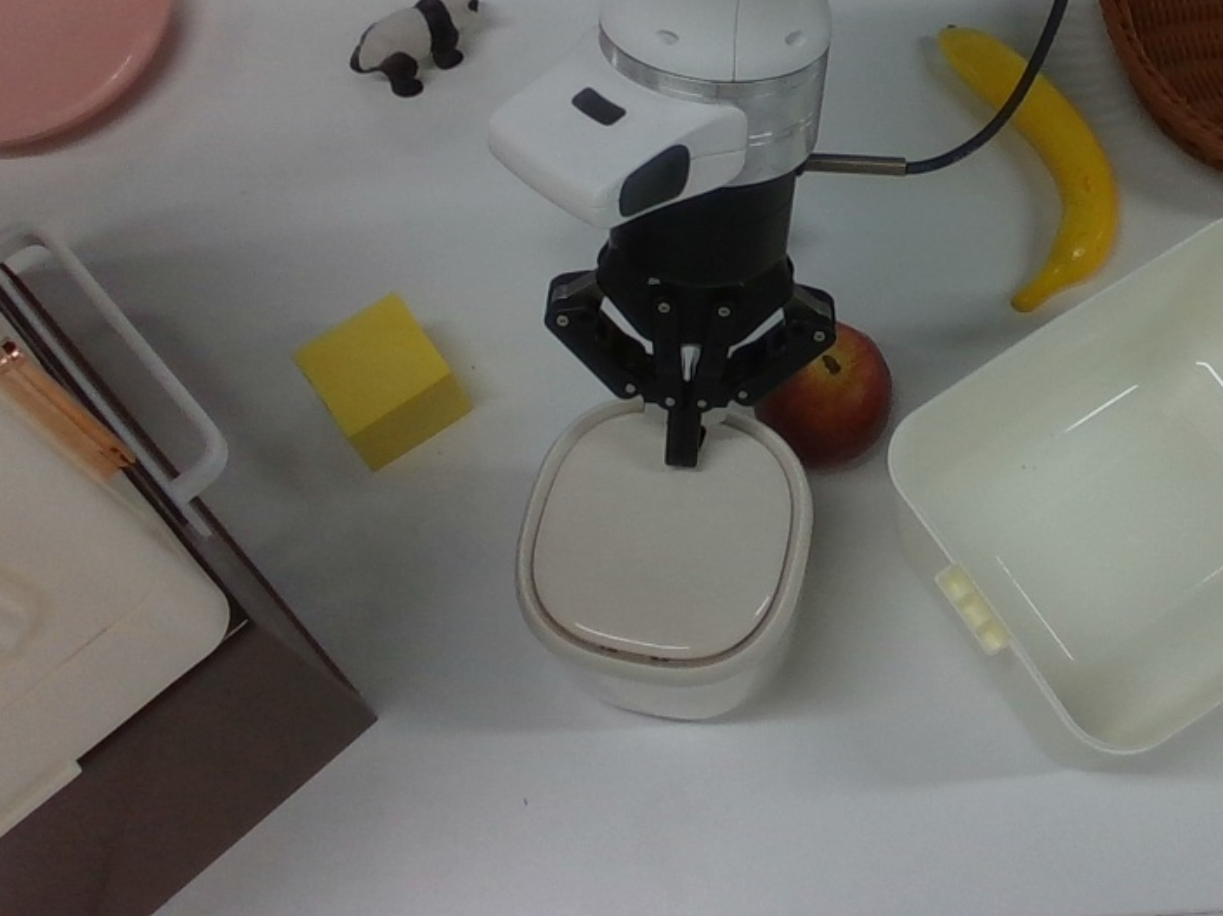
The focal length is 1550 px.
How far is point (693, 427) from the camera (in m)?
0.70
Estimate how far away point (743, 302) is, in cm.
65.7
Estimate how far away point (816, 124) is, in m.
0.60
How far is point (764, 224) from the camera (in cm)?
61.1
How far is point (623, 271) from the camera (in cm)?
64.4
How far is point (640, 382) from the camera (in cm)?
68.5
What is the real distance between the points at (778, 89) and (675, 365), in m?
0.16
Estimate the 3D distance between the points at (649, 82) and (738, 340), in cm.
15.1
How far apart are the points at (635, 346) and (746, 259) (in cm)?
10.4
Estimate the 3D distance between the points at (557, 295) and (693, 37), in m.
0.17
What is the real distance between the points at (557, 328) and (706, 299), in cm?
6.6
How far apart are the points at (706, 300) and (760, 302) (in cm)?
2.3
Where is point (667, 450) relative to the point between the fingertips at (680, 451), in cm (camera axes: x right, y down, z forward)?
-0.5, -0.2, -1.0
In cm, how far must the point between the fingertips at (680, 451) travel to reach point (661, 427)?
2.5
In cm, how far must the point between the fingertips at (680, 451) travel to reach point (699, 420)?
3.0
